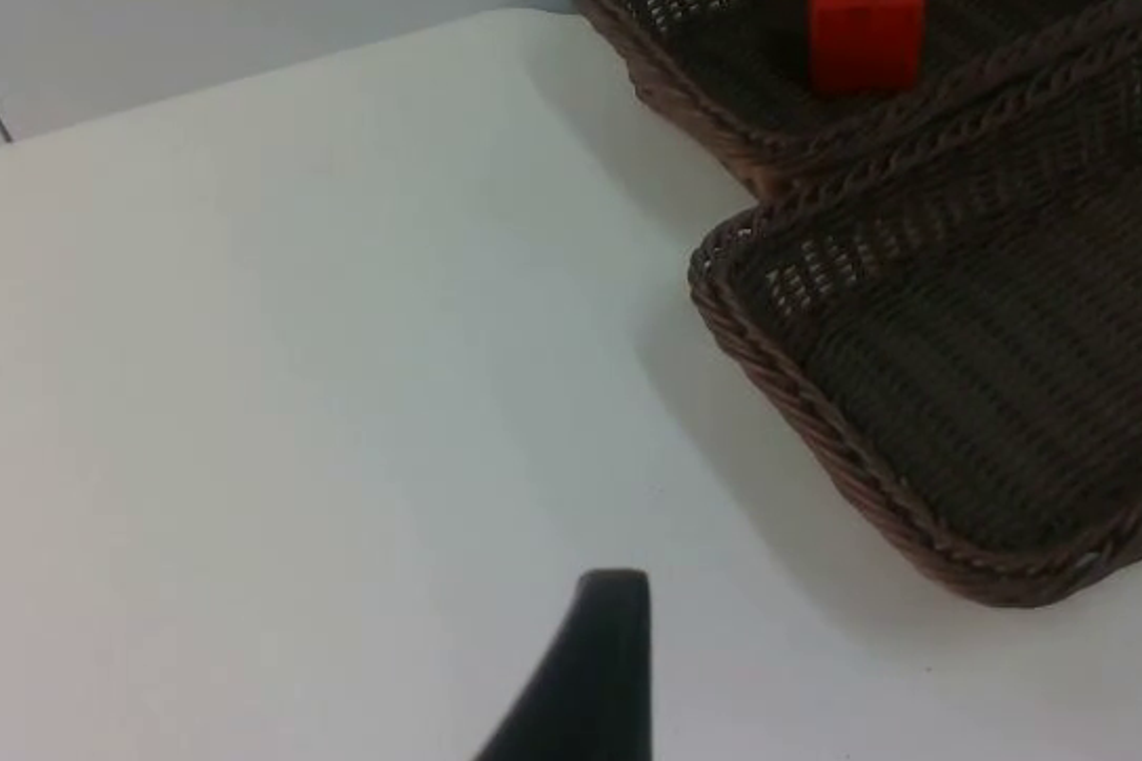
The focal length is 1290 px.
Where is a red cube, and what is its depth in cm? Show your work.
Location: (867, 13)
Edge pixels: (808, 18), (922, 18)
Size in the image = 922 - 808 = 114 px
True size: about 5.1 cm
Distance from the camera = focal length * true size / size in the image = 1290 * 5.1 / 114 = 57.7 cm
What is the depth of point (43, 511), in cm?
52.3
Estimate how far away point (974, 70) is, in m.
0.549
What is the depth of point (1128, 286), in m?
0.541
